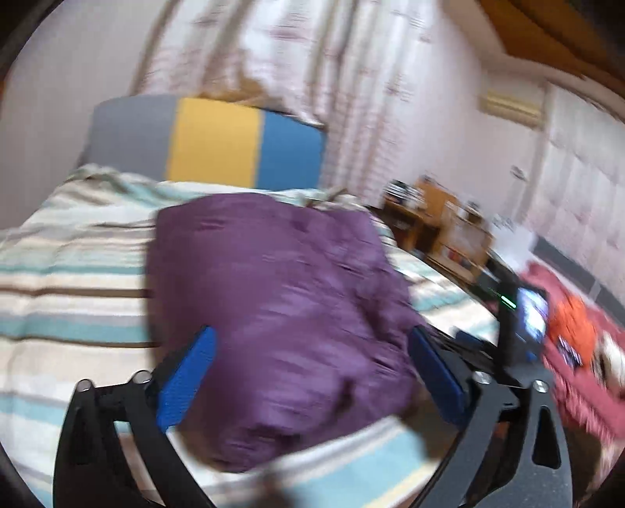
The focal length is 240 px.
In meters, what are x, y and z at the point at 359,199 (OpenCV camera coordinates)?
(0.309, -0.404, 1.572)

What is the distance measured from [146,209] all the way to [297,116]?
93.1 cm

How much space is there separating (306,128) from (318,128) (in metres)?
0.10

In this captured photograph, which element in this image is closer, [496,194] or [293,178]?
[293,178]

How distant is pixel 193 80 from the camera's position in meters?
0.79

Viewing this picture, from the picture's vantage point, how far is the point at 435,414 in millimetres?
195

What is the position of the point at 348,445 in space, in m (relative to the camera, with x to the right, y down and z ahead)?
(0.029, 0.158, 0.159)

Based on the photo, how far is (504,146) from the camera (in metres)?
1.97

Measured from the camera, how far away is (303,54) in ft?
3.00

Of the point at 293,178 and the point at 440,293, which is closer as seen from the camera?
the point at 440,293

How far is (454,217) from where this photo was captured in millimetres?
1627

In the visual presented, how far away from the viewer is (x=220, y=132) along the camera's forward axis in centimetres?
84.5

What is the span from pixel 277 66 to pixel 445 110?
1.89m

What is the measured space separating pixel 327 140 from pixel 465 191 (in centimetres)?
211.6

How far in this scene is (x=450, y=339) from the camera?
0.21 m

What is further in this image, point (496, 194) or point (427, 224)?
point (496, 194)

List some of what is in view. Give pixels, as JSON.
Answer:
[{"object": "striped bedspread", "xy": [70, 280]}, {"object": "purple quilted jacket", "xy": [280, 297]}]

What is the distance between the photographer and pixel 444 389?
0.07m
